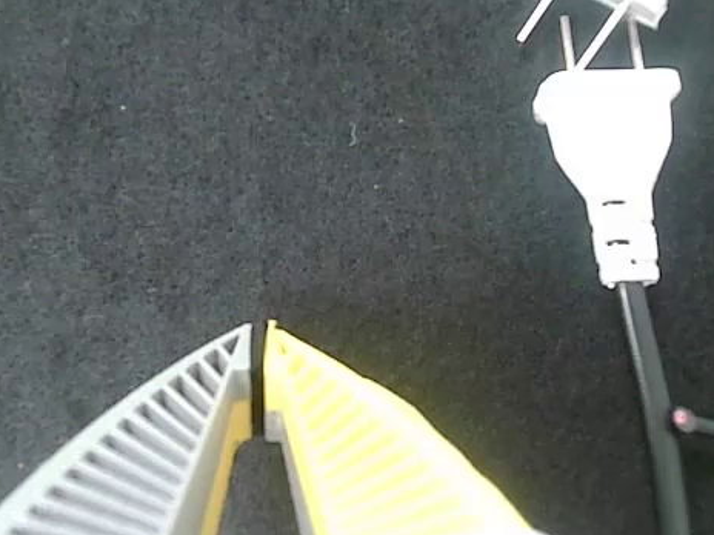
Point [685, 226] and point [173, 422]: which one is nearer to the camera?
point [173, 422]
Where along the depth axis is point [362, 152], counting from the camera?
0.139 m
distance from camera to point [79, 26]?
0.138 m
